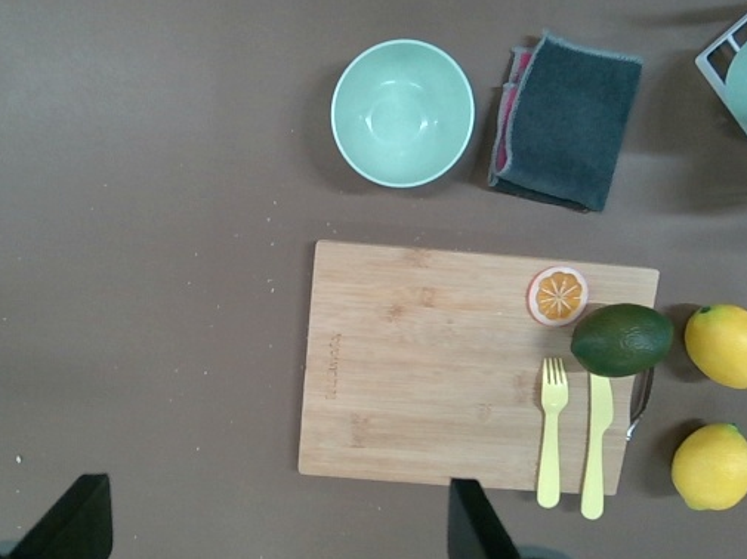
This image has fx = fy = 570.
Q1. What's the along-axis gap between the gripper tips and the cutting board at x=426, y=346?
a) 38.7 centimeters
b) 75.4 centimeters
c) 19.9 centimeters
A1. a) 38.7 centimeters

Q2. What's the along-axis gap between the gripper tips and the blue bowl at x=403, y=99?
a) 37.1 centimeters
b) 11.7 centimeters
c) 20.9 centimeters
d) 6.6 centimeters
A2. a) 37.1 centimeters

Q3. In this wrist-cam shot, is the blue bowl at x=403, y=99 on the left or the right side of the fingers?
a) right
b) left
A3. a) right

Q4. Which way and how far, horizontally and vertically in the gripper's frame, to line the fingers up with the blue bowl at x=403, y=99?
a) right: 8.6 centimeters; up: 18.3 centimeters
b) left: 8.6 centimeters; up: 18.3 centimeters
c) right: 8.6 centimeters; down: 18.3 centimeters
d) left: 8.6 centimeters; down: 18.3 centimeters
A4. a) right: 8.6 centimeters; up: 18.3 centimeters

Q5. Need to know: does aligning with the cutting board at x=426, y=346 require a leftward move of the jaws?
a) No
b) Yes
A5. a) No

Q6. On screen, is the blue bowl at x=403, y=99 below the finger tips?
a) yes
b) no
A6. b) no

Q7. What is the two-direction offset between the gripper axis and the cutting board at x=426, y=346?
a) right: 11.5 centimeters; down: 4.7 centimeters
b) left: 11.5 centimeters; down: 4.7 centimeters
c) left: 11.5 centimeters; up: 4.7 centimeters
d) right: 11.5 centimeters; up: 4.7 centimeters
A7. a) right: 11.5 centimeters; down: 4.7 centimeters

